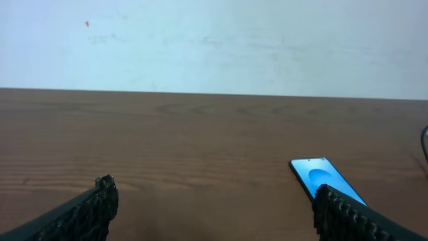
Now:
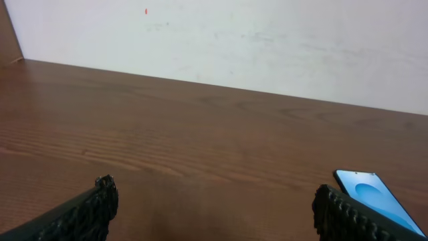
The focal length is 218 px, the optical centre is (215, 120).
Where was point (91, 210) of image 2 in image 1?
on the gripper
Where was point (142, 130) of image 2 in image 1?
[94, 148]
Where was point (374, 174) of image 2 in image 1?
[325, 158]
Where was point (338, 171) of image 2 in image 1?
[293, 161]
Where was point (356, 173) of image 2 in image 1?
[308, 160]
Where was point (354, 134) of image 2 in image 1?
[306, 124]
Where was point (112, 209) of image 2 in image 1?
on the gripper
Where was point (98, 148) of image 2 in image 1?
[43, 175]
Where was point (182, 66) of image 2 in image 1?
[134, 77]
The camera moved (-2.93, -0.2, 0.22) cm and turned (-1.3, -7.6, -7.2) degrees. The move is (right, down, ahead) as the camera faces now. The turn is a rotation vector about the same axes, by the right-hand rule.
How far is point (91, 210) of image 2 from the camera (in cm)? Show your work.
Same point in image 1: it moves with the camera, so can't triangulate
Estimated depth ≈ 8.2 cm
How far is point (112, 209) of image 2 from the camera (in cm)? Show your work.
Same point in image 1: it moves with the camera, so can't triangulate
Estimated depth ≈ 9.9 cm
